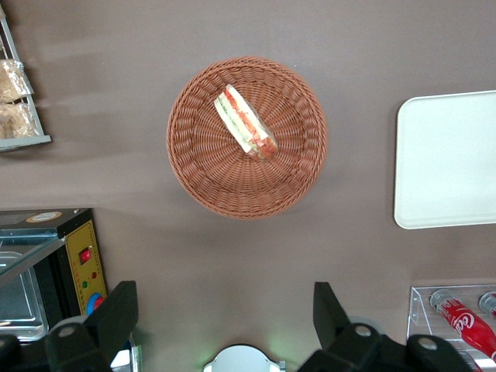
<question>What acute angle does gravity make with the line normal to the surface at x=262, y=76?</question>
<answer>about 60 degrees</answer>
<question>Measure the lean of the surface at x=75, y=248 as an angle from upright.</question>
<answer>about 1 degree</answer>
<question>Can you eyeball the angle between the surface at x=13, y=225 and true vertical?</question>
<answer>about 3 degrees</answer>
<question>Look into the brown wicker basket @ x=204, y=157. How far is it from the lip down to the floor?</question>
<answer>about 4.5 cm</answer>
